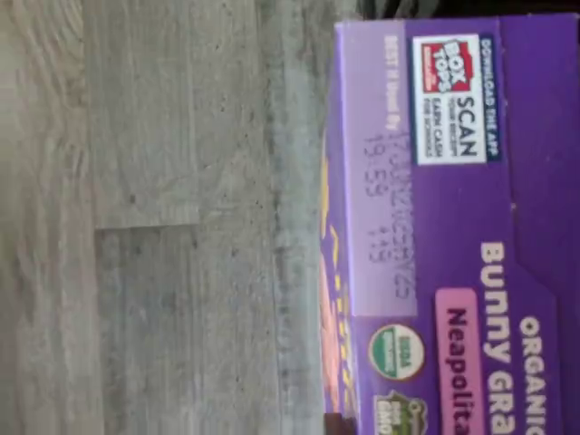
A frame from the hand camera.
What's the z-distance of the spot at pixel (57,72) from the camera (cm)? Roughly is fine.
45 cm.

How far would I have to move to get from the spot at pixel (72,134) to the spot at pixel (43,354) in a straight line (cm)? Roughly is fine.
18 cm.

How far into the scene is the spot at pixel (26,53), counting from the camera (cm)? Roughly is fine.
45 cm.

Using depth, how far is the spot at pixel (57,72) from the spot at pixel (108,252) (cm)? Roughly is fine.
15 cm.

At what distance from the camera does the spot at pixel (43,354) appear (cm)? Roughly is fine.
44 cm.

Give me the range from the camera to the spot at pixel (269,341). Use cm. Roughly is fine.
45 cm.

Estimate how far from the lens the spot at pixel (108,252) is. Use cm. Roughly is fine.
44 cm.

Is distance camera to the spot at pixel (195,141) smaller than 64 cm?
Yes.

